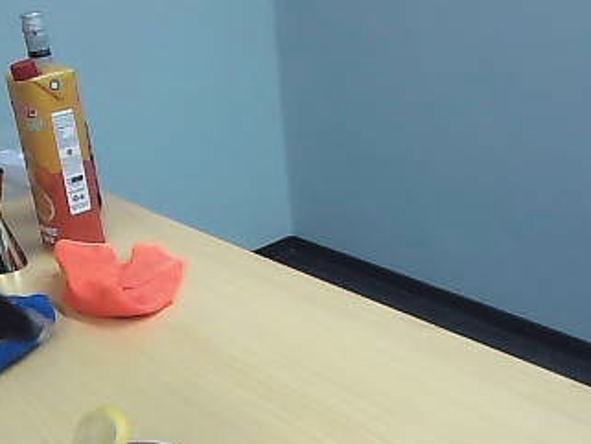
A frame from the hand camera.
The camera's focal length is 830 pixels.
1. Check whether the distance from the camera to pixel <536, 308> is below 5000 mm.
yes
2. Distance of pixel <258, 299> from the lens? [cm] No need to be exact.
About 92 cm.
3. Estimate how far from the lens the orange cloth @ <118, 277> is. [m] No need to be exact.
Somewhere near 0.93 m.
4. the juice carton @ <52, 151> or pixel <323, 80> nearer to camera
Should be the juice carton @ <52, 151>.
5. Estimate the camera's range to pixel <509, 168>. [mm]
Roughly 2166 mm.
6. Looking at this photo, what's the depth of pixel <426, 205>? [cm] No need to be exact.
244 cm.
